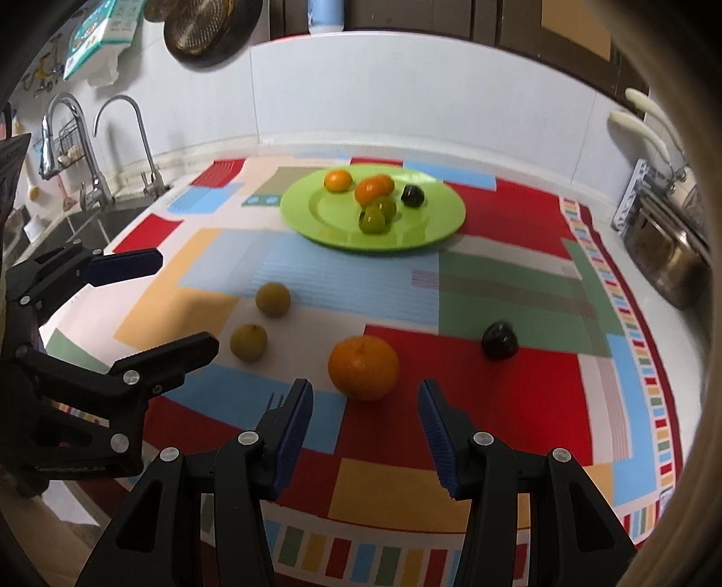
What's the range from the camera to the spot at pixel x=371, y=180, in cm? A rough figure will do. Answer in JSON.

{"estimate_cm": 30}

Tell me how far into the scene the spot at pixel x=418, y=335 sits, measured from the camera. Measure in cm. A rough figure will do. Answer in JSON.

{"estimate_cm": 20}

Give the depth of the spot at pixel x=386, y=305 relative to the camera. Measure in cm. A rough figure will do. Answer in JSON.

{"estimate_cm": 22}

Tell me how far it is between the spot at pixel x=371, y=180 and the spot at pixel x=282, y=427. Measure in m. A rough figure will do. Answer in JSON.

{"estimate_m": 0.29}

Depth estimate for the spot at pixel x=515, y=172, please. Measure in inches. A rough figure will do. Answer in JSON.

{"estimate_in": 15}

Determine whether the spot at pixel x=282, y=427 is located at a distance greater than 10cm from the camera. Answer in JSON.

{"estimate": false}

